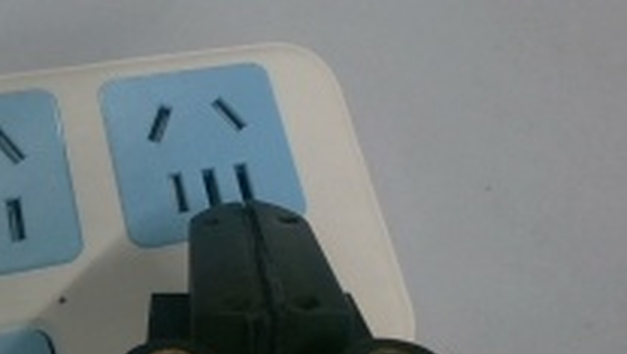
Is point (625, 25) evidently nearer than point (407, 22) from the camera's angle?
No

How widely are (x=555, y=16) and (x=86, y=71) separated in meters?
0.143

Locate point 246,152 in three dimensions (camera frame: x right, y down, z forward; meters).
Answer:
(-0.013, -0.005, 0.127)

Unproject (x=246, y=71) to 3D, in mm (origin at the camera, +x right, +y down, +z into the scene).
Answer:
(-14, -21, 134)

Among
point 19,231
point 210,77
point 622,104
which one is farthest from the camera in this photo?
point 622,104

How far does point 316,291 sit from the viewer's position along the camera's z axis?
0.266 ft

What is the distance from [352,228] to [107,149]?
0.160 ft

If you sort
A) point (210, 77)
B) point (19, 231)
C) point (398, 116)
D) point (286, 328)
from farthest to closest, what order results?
point (398, 116)
point (210, 77)
point (19, 231)
point (286, 328)

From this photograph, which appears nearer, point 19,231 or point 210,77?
point 19,231

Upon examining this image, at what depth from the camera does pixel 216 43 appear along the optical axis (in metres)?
0.170

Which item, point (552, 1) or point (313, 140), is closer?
point (313, 140)

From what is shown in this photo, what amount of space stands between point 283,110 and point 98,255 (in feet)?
0.155

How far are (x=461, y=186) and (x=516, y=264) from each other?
23 mm

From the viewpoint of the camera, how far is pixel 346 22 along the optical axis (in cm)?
18.5

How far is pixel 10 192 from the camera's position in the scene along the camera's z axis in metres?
0.109

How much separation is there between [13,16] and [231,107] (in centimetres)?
6.9

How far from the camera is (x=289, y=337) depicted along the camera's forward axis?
0.076 meters

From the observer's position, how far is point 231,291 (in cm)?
7.9

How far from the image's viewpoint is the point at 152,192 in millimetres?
118

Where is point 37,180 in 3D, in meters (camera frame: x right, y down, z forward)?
(-0.049, 0.000, 0.111)

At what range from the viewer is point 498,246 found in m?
0.174

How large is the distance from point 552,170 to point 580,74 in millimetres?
33

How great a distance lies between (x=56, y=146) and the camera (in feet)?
0.376
